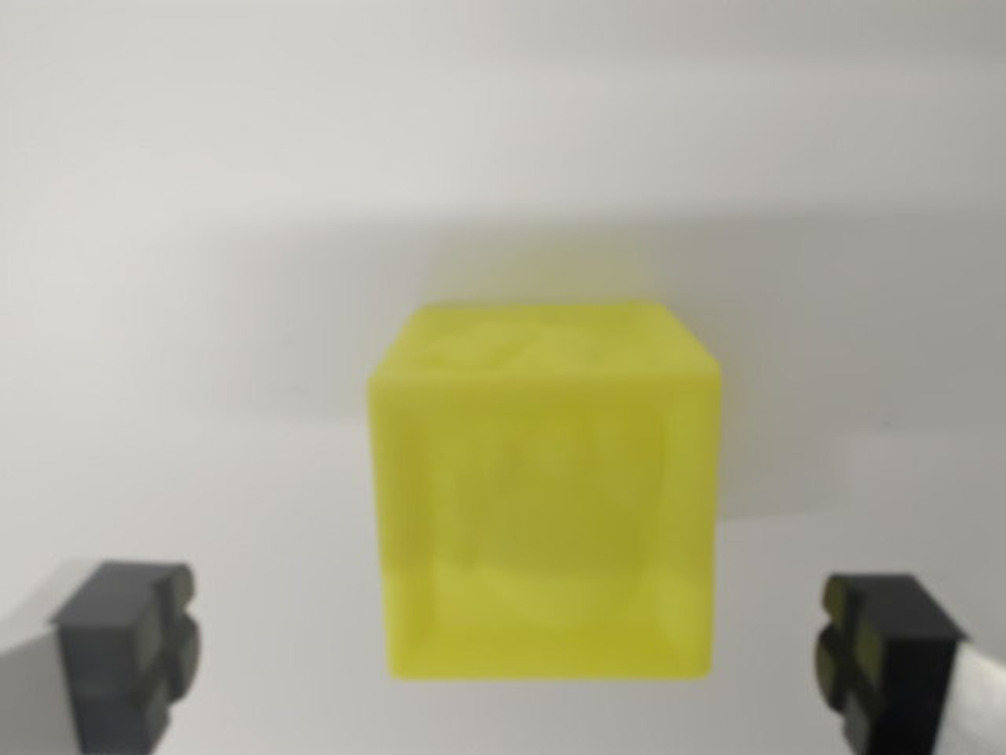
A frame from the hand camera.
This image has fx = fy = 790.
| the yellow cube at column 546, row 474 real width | 5.4 centimeters |
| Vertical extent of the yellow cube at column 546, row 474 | 5.3 centimeters |
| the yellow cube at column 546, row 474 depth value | 12.7 centimeters |
